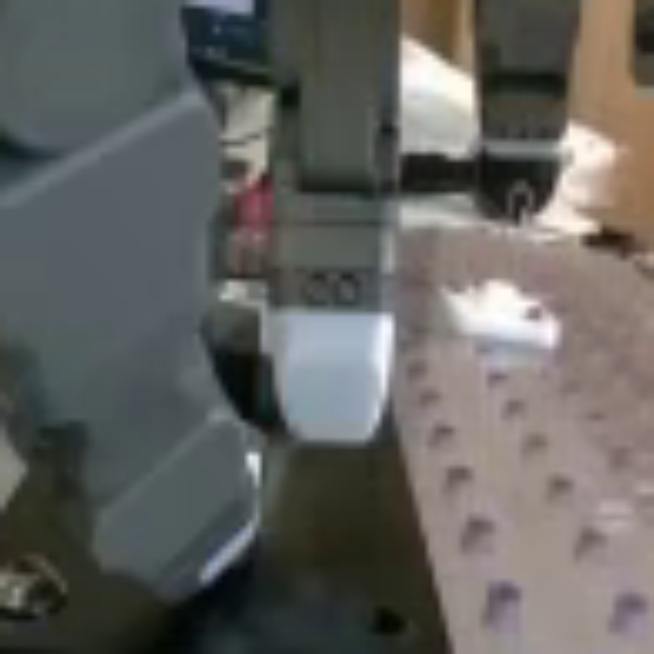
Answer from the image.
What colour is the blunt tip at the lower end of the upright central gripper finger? The tip is white with a pale bluish tint.
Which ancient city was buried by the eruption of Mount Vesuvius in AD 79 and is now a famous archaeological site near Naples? The city was Pompeii.
Say the depth of the point located at column 230, row 643. 0.127 meters
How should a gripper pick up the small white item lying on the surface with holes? Grasp it gently by its sides
The surface at column 537, row 517 vs the surface at column 450, row 243: is the first one nearer the camera? yes
So how far away from us is the surface at column 590, row 443 in this picture? 0.241 meters
From the camera, how far is the surface at column 243, row 56? 1.176 meters
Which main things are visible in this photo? Grey gripper parts, a perforated surface, a white object
